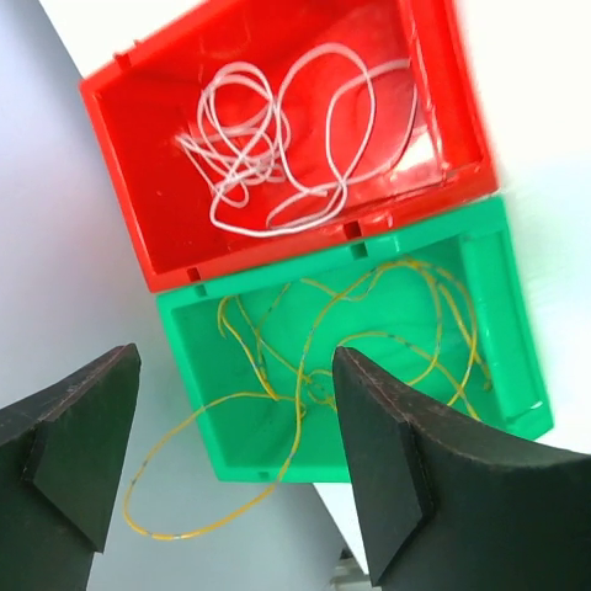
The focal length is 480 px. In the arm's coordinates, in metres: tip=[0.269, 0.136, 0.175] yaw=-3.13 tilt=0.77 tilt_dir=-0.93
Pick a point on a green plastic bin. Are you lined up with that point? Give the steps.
Green plastic bin: at (248, 434)
Going straight down, the gripper lands at: (377, 263)
Gap right in the picture ≈ -0.064 m
Gap up in the picture ≈ -0.108 m
Picture right, in the arm's axes = (cos(yaw), sin(yaw)) = (cos(-3.13), sin(-3.13)) = (-1.000, -0.012)
Picture up, in the arm's axes = (-sin(yaw), cos(yaw)) = (0.012, -1.000)
Move = gap right · picture right + gap up · picture up = -0.064 · (-1.000, -0.012) + (-0.108) · (0.012, -1.000) = (0.063, 0.109) m
New position = tip + move = (0.269, 0.136) + (0.063, 0.109) = (0.332, 0.245) m
Length of the move = √(0.063² + 0.109²) = 0.126 m
Lined up (within 0.02 m)? 0.126 ≥ 0.02, so no
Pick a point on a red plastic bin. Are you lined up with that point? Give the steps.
Red plastic bin: at (142, 97)
Going straight down, the gripper lands at: (377, 263)
Gap right in the picture ≈ -0.117 m
Gap up in the picture ≈ 0.091 m
Picture right, in the arm's axes = (cos(yaw), sin(yaw)) = (cos(-3.13), sin(-3.13)) = (-1.000, -0.012)
Picture up, in the arm's axes = (-sin(yaw), cos(yaw)) = (0.012, -1.000)
Move = gap right · picture right + gap up · picture up = -0.117 · (-1.000, -0.012) + 0.091 · (0.012, -1.000) = (0.118, -0.090) m
New position = tip + move = (0.269, 0.136) + (0.118, -0.090) = (0.387, 0.046) m
Length of the move = √(0.118² + (-0.090)²) = 0.148 m
Lined up (within 0.02 m)? 0.148 ≥ 0.02, so no
